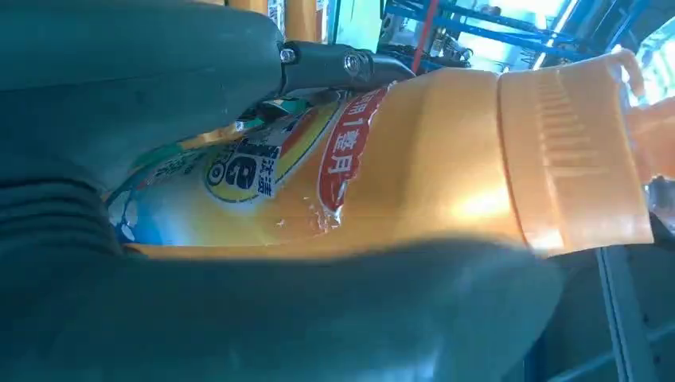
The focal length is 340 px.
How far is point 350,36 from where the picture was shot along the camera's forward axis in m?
0.944

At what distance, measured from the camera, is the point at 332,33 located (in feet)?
2.672
